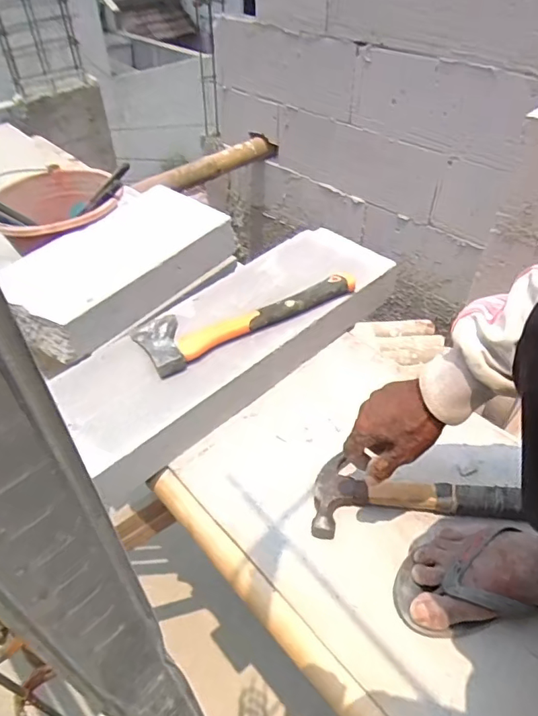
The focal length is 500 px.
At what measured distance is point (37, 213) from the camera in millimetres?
1042

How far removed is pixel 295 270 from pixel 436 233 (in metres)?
0.691

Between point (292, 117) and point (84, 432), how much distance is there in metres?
1.273

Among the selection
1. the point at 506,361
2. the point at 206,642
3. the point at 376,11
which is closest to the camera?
the point at 506,361

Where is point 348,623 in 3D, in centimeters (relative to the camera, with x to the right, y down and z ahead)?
(8.7, 29.2, 55.2)

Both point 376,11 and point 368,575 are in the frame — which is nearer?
point 368,575

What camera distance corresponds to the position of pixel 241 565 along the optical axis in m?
0.621

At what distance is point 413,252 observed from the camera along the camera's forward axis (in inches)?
58.49

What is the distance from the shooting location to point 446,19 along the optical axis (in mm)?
1101

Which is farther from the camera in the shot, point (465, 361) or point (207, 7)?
point (207, 7)

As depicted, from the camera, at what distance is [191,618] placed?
7.297 ft

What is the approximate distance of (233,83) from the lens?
5.558 ft

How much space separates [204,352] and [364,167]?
97.6 centimetres

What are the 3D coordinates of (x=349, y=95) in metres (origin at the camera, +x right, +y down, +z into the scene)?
(0.220, -0.718, 1.375)

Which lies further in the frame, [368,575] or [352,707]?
[368,575]

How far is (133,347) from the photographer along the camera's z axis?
784mm

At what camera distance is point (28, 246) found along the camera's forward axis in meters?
0.927

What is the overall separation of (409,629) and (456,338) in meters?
0.325

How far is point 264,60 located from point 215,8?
0.877ft

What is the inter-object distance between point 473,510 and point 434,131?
39.88 inches

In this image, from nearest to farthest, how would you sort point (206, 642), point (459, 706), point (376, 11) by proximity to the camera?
point (459, 706)
point (376, 11)
point (206, 642)

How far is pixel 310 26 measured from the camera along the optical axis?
4.447 feet

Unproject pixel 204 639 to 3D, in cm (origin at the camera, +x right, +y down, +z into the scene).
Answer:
(-27.6, 121.3, 216.1)
